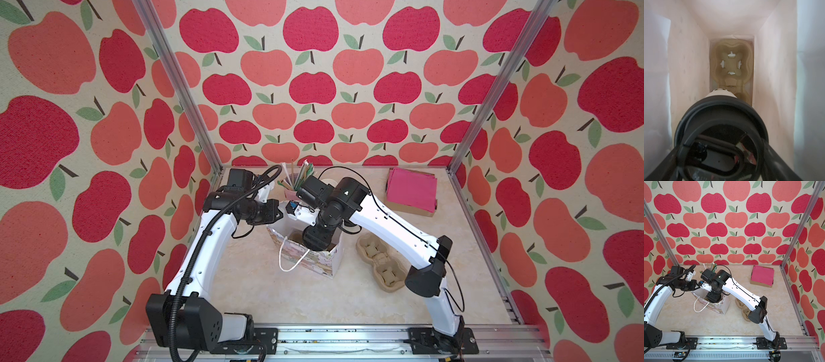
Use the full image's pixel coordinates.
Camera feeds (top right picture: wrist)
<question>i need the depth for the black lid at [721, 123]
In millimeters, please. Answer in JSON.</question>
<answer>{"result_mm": 73}</answer>
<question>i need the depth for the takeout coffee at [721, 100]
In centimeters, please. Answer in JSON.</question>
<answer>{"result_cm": 8.3}</answer>
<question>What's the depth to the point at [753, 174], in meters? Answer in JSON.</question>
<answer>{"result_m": 0.085}</answer>
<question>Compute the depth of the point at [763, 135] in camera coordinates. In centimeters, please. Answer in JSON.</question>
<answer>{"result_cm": 9.2}</answer>
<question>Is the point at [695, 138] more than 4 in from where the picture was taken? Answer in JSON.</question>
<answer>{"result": false}</answer>
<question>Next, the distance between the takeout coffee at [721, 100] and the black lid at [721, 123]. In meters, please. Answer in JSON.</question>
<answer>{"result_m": 0.018}</answer>
